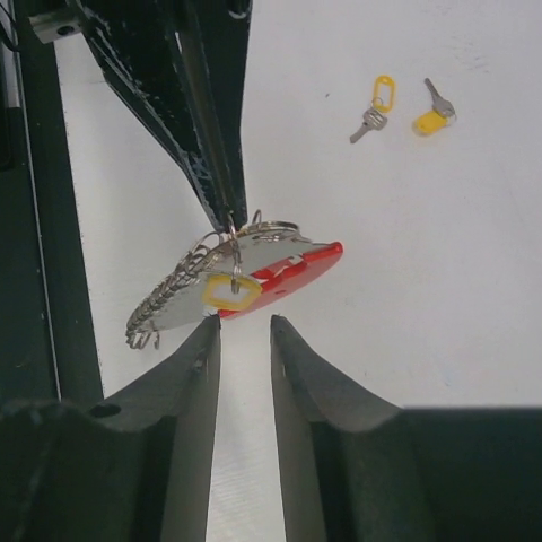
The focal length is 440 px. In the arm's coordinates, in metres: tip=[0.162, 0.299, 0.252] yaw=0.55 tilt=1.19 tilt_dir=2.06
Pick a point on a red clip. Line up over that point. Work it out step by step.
Red clip: at (283, 277)
Where the gripper would land: (206, 380)
Error right in the image: about 0.028 m
Error up in the image: about 0.038 m
Image right, in the arm's axes = (cos(yaw), sin(yaw)) = (cos(0.55), sin(0.55)) = (0.853, 0.523)
Image up, in the arm's axes = (-sin(yaw), cos(yaw)) = (-0.523, 0.853)
Move = error right * image right + error up * image up = 0.028 * (0.853, 0.523) + 0.038 * (-0.523, 0.853) = (0.004, 0.047) m
New position = tip + move = (0.162, 0.299) + (0.004, 0.047) = (0.166, 0.346) m
Length of the move = sqrt(0.004^2 + 0.047^2) = 0.047 m
Lined up before moving (within 0.02 m)? 0.047 >= 0.02, so no
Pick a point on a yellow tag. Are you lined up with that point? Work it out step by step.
Yellow tag: at (218, 296)
Where the gripper would land: (206, 380)
Error right in the image: about -0.005 m, ignoring height (the point only appears right of the landing spot because of the viewpoint)
Error up in the image: about 0.022 m
Image right, in the arm's axes = (cos(yaw), sin(yaw)) = (cos(0.55), sin(0.55)) = (0.853, 0.523)
Image up, in the arm's axes = (-sin(yaw), cos(yaw)) = (-0.523, 0.853)
Move = error right * image right + error up * image up = -0.005 * (0.853, 0.523) + 0.022 * (-0.523, 0.853) = (-0.016, 0.016) m
New position = tip + move = (0.162, 0.299) + (-0.016, 0.016) = (0.146, 0.315) m
Length of the move = sqrt((-0.016)^2 + 0.016^2) = 0.023 m
Lined up (within 0.02 m)? 0.023 >= 0.02, so no
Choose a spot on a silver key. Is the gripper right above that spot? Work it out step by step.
Silver key: at (374, 119)
Where the gripper would land: (206, 380)
Error right in the image: about 0.172 m
Error up in the image: about 0.275 m
Image right, in the arm's axes = (cos(yaw), sin(yaw)) = (cos(0.55), sin(0.55)) = (0.853, 0.523)
Image up, in the arm's axes = (-sin(yaw), cos(yaw)) = (-0.523, 0.853)
Move = error right * image right + error up * image up = 0.172 * (0.853, 0.523) + 0.275 * (-0.523, 0.853) = (0.003, 0.325) m
New position = tip + move = (0.162, 0.299) + (0.003, 0.325) = (0.165, 0.624) m
Length of the move = sqrt(0.003^2 + 0.325^2) = 0.325 m
Lined up (within 0.02 m)? 0.325 >= 0.02, so no
